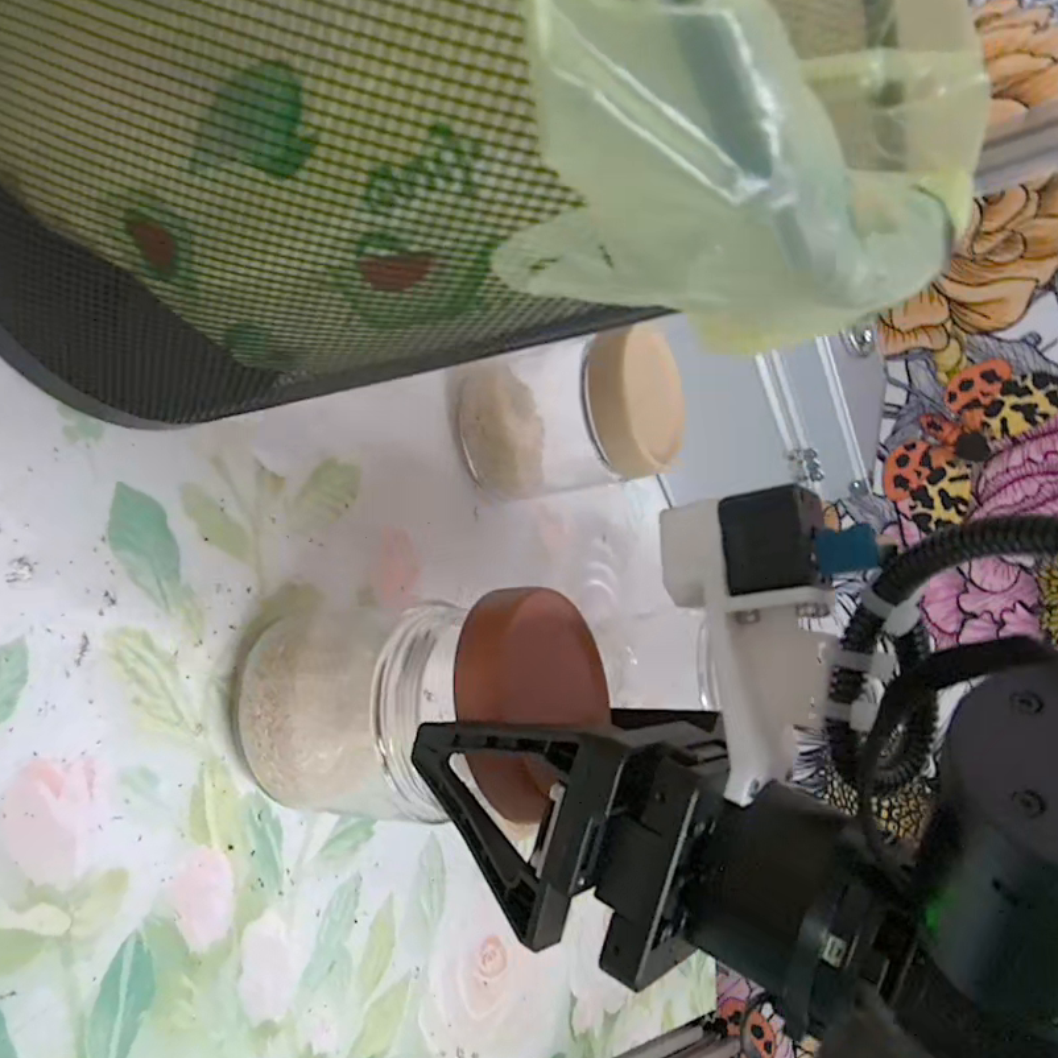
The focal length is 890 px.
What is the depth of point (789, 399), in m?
0.678
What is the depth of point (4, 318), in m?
0.307
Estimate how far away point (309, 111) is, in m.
0.195
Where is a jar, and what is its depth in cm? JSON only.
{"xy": [350, 677], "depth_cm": 33.8}
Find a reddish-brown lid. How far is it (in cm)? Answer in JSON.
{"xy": [527, 672], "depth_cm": 32.2}
